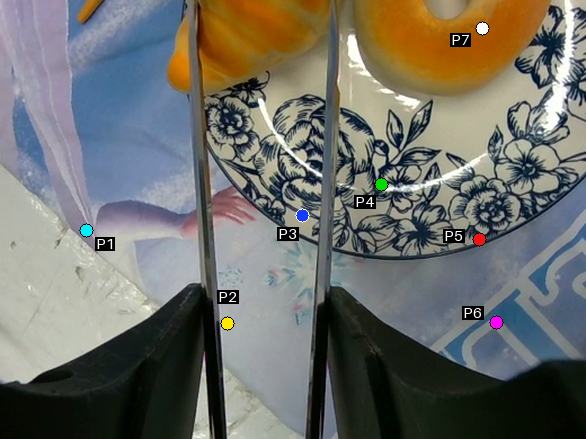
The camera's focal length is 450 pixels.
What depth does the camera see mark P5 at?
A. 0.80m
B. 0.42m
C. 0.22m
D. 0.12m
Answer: C
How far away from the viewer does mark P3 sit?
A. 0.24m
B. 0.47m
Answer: A
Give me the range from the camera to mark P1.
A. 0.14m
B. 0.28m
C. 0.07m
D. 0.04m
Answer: B
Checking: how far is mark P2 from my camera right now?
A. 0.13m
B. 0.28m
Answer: B
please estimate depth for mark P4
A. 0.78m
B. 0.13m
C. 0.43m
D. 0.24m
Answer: D
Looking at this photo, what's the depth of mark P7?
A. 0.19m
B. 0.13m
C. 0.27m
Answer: A
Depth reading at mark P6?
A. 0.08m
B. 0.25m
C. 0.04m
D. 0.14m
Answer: B
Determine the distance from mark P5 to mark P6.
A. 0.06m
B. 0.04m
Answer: A
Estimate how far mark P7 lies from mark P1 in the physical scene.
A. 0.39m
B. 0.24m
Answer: B
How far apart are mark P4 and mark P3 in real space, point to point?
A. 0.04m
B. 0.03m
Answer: A
